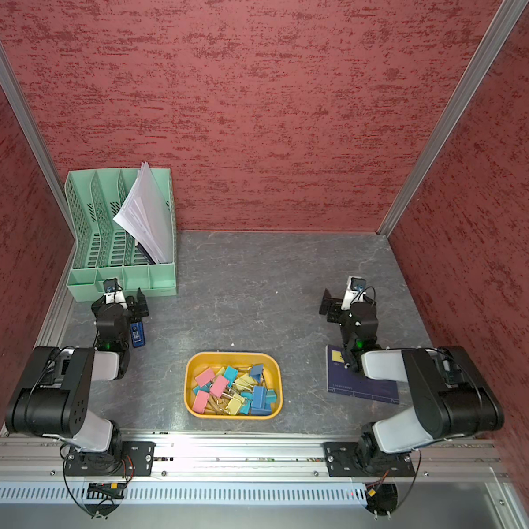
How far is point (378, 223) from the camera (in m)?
1.238
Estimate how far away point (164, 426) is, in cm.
80.5
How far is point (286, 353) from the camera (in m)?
0.928
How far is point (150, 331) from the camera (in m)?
0.969
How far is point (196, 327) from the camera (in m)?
0.983
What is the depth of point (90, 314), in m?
1.004
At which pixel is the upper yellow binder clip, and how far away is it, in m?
(234, 405), 0.804 m
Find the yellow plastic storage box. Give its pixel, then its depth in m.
(273, 362), 0.847 m
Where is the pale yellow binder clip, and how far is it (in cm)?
(244, 382), 84.7 cm
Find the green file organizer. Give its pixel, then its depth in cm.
(104, 251), 111.1 cm
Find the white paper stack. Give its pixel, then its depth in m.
(146, 213), 0.956 m
